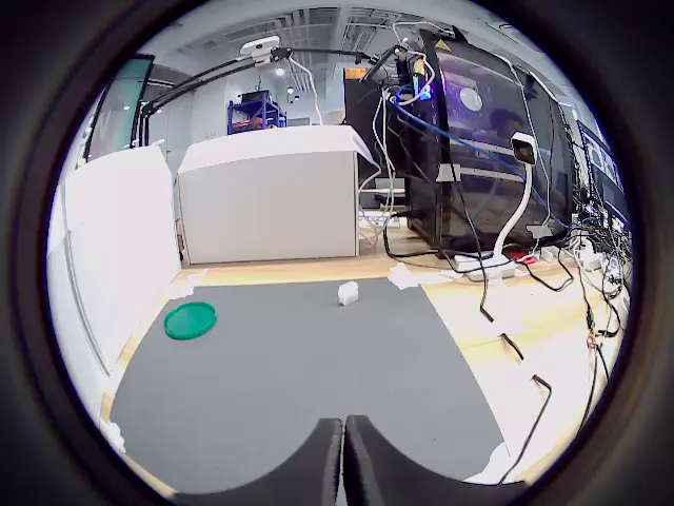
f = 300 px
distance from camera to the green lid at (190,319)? 13.6 in.
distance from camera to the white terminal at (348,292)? 15.2 in.
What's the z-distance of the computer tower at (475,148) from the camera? 17.3 in.
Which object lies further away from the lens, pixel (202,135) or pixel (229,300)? Pixel (202,135).
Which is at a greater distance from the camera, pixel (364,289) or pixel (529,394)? Pixel (364,289).
